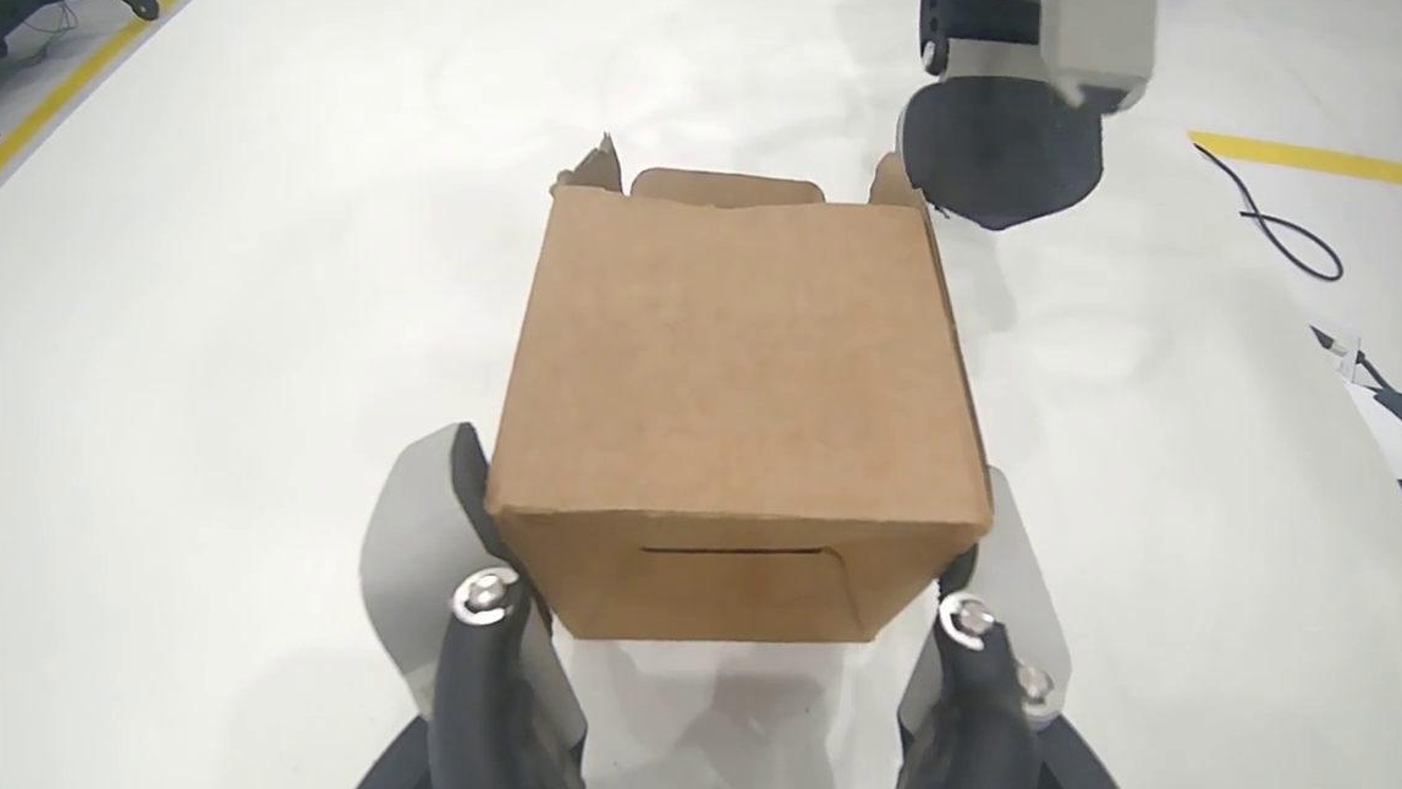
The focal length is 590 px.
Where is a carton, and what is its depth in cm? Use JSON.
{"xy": [726, 362], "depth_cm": 10.2}
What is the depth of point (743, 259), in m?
0.115
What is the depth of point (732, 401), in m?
0.098
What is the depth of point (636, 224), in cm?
11.9
